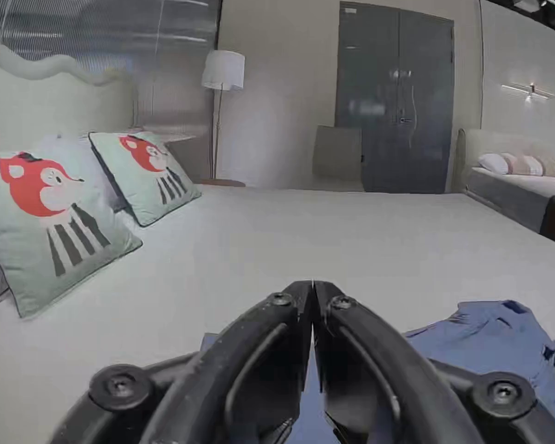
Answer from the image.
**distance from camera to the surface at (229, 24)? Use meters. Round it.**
I'd estimate 2.36 m.

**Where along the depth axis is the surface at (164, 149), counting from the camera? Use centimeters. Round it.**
110 cm, roughly.

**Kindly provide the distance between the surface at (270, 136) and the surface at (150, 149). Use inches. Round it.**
Looks like 75 in.

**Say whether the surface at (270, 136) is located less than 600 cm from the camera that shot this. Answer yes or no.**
Yes

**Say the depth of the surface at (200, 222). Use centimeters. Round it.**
About 91 cm.

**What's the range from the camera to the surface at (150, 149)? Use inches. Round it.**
The surface at (150, 149) sits about 39 in away.

